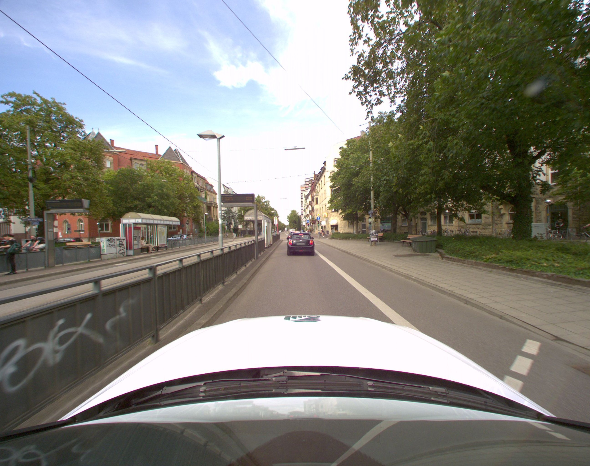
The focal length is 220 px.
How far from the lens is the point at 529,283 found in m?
5.35

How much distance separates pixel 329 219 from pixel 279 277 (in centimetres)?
4290

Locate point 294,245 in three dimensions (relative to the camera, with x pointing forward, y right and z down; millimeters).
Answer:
(12988, -293, 802)

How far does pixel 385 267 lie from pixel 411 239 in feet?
17.8

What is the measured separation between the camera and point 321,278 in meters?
6.97

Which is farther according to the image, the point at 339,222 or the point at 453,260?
the point at 339,222

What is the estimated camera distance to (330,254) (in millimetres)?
14014

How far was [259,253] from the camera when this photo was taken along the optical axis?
1212 centimetres

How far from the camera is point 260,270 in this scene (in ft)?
27.4

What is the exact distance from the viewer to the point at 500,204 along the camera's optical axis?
11243mm

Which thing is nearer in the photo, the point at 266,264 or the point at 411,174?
the point at 266,264

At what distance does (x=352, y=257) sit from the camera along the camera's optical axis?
41.7 ft

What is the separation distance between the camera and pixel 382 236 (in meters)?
22.0

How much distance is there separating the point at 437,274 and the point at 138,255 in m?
17.2

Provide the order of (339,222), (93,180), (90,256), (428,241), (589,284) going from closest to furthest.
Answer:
(589,284) → (428,241) → (90,256) → (93,180) → (339,222)

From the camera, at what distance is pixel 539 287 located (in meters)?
5.02

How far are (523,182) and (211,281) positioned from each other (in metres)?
12.4

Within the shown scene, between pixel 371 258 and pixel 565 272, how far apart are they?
21.4ft

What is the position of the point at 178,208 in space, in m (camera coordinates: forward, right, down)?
(40.26, -21.97, -4.09)

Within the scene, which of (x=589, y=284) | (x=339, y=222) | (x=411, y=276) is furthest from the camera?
(x=339, y=222)

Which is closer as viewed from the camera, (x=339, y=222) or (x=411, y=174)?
(x=411, y=174)

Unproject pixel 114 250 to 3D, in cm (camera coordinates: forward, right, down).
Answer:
(1392, -1162, 116)

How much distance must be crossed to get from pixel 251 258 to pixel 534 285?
8853 mm
